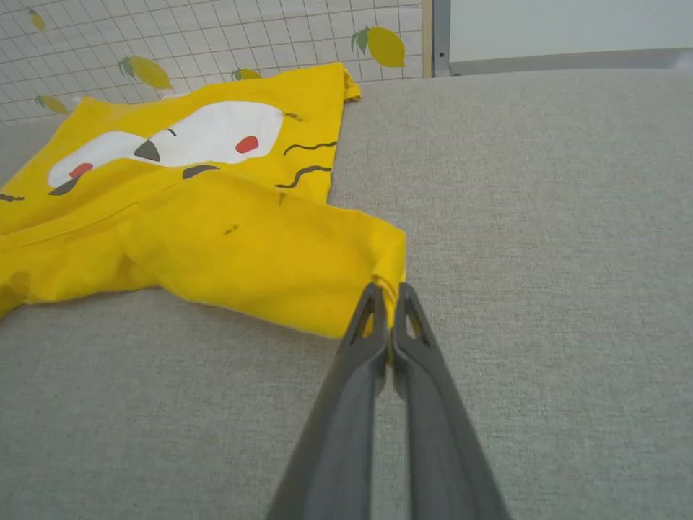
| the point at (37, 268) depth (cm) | 23.5 |
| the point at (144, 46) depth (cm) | 83.6 |
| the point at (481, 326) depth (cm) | 17.3 |
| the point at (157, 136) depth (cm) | 31.7 |
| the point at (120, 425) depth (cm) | 18.1 |
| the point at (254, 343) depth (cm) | 18.9 |
